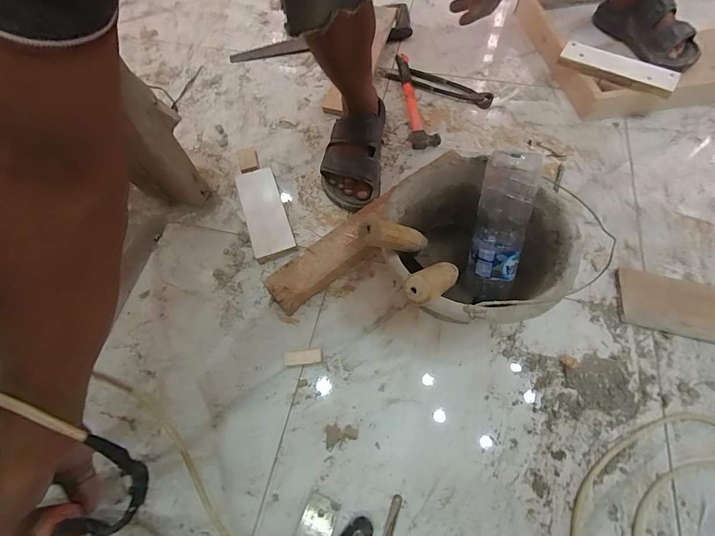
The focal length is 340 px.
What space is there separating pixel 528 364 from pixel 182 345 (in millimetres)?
525

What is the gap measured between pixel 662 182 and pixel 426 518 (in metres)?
0.693

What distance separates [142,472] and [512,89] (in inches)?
35.70

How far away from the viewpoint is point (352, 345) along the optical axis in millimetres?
527

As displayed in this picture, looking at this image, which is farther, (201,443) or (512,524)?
(201,443)

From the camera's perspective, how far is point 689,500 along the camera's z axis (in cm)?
42.1

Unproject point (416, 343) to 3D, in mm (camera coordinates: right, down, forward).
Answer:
(91, 117, 529)

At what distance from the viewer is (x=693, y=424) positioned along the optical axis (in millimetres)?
453

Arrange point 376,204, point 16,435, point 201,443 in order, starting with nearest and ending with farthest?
1. point 16,435
2. point 201,443
3. point 376,204

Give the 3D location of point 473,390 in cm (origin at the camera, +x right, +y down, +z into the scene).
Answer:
(16.6, 17.5, 48.9)

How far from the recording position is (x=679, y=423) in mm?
454

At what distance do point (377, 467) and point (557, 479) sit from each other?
23.0 cm

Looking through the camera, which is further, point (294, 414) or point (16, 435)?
point (294, 414)

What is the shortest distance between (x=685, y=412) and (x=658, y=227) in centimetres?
30.1

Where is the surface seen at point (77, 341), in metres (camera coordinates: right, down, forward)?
(-0.223, 0.059, 0.272)

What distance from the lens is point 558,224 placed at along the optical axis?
440 millimetres

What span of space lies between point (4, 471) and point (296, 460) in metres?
0.289

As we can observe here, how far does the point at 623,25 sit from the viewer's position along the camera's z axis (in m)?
0.774

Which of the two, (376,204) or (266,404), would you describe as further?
(376,204)

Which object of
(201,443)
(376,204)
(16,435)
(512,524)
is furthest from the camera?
(376,204)

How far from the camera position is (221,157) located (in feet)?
2.280

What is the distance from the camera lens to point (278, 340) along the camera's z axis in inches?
21.09

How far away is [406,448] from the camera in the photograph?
1.510 feet
